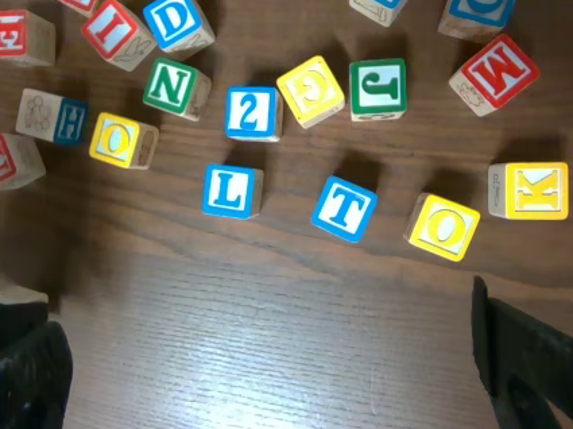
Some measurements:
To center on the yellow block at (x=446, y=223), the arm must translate right.
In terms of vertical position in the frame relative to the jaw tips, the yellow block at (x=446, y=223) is further up.
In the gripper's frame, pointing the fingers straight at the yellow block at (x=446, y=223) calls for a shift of 4.0 inches right and 1.8 inches down.
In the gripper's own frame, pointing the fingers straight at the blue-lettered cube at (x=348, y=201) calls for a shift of 2.0 inches right and 1.5 inches down.
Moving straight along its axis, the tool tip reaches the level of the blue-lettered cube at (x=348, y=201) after 6.0 inches.
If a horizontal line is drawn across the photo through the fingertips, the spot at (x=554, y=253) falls above it.
